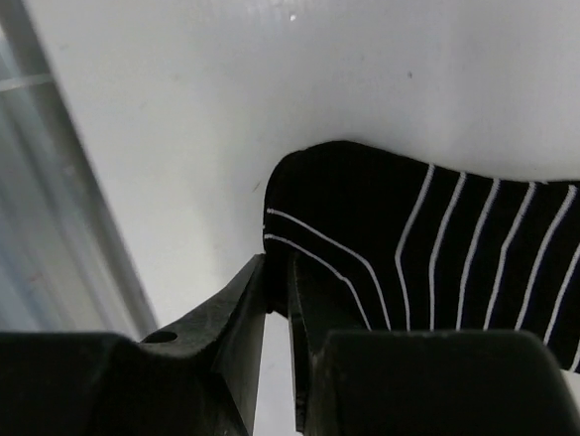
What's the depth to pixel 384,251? About 14.6 cm
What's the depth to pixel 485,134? About 12.8 cm
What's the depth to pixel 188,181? About 16.6 cm
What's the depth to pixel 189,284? About 19.5 cm
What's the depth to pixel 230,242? About 17.6 cm
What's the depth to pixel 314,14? About 12.4 cm
